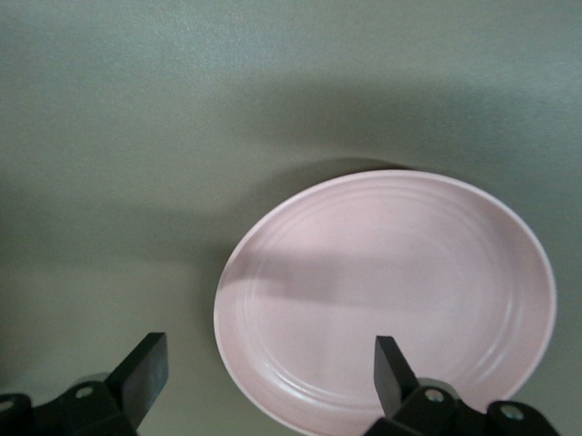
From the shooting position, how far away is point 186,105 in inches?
7.44

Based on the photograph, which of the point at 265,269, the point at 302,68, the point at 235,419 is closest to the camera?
the point at 302,68

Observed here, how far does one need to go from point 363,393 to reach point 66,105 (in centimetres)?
26.5

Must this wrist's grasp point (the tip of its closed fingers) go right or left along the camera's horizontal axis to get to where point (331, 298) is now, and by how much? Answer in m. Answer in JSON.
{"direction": "right", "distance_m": 0.035}

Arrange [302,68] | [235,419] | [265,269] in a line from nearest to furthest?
[302,68] < [265,269] < [235,419]

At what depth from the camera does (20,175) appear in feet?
0.678

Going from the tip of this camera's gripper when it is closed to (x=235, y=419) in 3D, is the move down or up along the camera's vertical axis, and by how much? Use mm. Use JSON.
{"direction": "down", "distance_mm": 95}

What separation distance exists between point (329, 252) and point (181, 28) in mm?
145

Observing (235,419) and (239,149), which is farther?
(235,419)

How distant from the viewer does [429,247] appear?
0.697 ft

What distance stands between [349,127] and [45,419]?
0.173 m

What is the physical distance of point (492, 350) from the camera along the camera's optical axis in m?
0.232

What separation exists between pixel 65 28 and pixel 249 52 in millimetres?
93

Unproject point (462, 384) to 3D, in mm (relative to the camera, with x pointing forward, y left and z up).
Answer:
(244, -118, -114)

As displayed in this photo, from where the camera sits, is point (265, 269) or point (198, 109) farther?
point (265, 269)

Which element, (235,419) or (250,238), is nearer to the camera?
(250,238)

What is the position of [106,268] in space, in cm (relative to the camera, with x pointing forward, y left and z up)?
(22.9, 12.2, -3.0)

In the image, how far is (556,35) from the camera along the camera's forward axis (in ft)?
0.561

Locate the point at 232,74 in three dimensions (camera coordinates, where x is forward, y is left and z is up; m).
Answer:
(0.182, 0.032, 0.077)

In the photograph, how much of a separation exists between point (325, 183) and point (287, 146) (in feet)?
0.111

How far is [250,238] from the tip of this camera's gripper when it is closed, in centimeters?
6.4

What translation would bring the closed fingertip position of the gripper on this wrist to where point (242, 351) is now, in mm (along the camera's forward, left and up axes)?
(66, 23, -23)

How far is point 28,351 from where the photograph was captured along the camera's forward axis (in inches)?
10.14

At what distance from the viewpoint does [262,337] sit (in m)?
0.236

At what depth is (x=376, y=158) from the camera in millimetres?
197

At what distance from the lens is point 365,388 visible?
253 millimetres
